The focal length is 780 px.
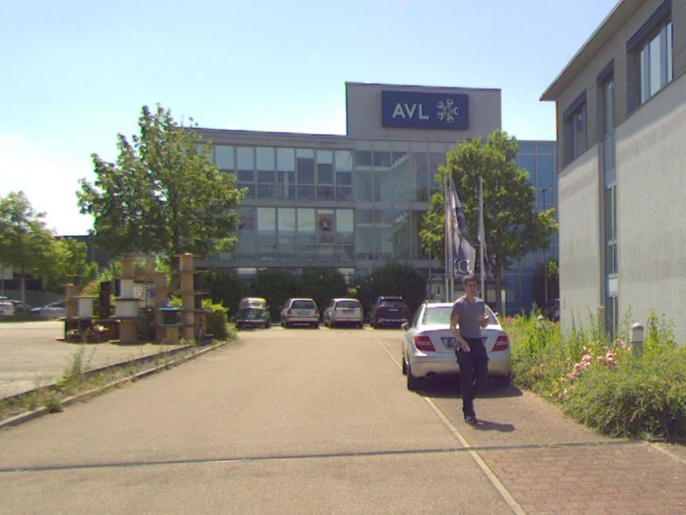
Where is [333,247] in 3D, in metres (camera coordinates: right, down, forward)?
(-0.48, -0.60, 50.48)

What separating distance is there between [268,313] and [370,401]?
101ft

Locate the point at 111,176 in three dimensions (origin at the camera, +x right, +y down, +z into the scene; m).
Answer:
(-10.29, -3.48, 38.65)

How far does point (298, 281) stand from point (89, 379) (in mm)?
32333

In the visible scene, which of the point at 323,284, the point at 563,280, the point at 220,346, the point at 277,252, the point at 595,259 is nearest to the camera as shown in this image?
the point at 595,259

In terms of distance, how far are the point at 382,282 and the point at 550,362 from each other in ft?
112

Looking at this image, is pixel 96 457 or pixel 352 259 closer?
pixel 96 457

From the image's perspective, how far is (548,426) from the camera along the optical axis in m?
8.77

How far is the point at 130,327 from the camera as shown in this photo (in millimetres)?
27047

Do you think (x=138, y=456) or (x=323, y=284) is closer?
(x=138, y=456)

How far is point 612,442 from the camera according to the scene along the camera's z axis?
7642 millimetres

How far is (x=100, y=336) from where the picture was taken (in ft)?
89.1

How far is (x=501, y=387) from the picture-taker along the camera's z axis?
1285 cm

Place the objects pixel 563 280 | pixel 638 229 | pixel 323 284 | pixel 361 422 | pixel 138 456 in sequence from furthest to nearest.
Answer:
pixel 323 284, pixel 563 280, pixel 638 229, pixel 361 422, pixel 138 456

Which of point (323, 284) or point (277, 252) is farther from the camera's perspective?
point (277, 252)

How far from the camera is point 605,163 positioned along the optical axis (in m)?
23.5

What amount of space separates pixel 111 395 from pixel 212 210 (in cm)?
2727

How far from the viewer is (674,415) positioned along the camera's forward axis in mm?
7862

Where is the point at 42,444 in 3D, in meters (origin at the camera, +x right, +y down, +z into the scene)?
(-3.11, 1.92, 8.85)

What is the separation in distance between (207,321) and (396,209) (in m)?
25.2

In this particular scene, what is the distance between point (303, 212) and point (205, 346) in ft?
83.8

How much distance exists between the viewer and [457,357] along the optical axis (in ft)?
31.2

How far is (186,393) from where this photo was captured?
1337 centimetres
